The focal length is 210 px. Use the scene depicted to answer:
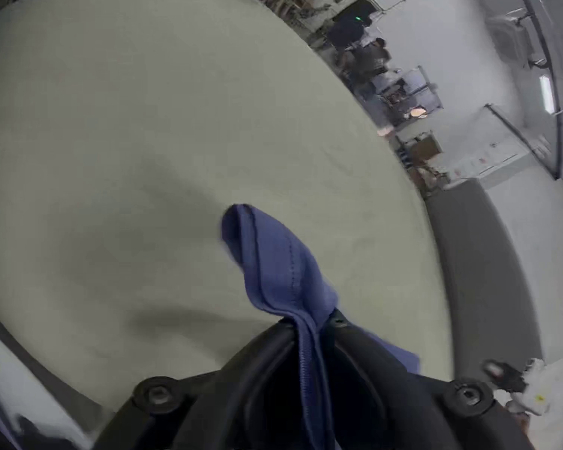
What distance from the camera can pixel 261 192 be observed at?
12.05 inches

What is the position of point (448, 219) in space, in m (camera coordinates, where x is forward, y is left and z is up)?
(1.194, -1.168, 0.025)

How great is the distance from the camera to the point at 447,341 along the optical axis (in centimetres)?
75.8

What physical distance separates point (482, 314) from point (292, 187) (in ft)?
3.869

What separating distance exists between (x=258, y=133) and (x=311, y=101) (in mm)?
353

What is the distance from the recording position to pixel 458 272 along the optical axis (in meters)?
0.942

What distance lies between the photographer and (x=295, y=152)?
16.00 inches

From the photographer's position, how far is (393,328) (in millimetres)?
438

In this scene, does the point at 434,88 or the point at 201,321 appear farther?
the point at 434,88

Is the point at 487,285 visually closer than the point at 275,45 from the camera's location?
No

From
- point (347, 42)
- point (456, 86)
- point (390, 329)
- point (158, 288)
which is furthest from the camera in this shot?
point (456, 86)

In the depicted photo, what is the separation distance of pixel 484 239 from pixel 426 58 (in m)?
6.765

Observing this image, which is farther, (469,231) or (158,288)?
(469,231)

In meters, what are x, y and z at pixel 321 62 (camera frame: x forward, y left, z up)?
(1.046, -0.214, 0.998)

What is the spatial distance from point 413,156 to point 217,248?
6079 mm

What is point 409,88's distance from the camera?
200.62 inches

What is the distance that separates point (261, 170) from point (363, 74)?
13.844 ft

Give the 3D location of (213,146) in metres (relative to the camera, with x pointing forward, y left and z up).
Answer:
(0.271, 0.095, 0.105)

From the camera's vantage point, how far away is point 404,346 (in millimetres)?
446

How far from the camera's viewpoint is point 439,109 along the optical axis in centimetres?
512.1

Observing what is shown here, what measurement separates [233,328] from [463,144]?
917.6cm

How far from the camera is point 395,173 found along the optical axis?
3.811 ft

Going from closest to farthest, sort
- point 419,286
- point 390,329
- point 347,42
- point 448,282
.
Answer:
point 390,329 → point 419,286 → point 448,282 → point 347,42
